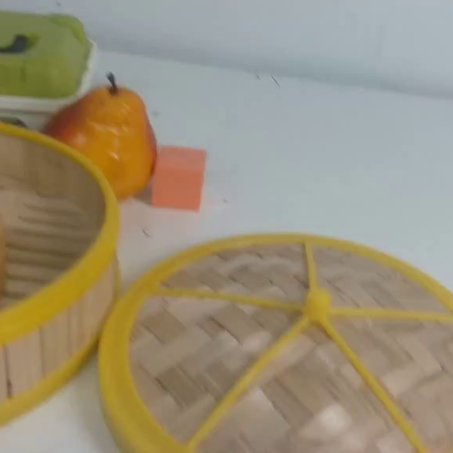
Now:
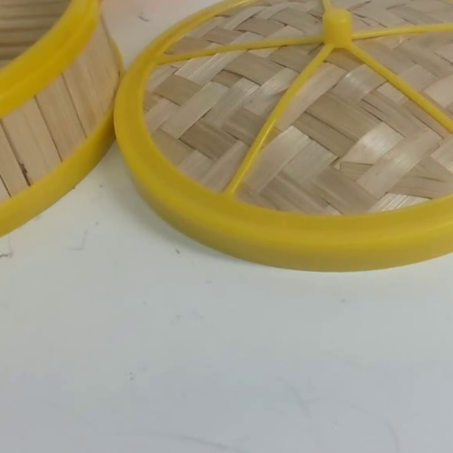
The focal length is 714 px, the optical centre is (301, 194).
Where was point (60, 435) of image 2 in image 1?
out of view
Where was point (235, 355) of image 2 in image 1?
out of view
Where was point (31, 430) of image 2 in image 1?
out of view
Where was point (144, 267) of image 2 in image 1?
out of view
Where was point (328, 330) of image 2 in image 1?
out of view
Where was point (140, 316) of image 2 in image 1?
out of view
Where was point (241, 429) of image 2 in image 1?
out of view
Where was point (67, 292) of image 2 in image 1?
out of view
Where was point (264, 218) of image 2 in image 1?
out of view
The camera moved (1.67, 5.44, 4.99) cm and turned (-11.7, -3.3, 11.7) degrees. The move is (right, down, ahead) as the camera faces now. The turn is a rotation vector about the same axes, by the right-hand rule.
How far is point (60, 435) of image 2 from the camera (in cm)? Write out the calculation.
In image 1: out of view, so can't triangulate
Estimated depth ~ 25.0 cm
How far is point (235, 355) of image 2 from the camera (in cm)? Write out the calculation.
In image 1: out of view, so can't triangulate
Estimated depth ~ 26.8 cm
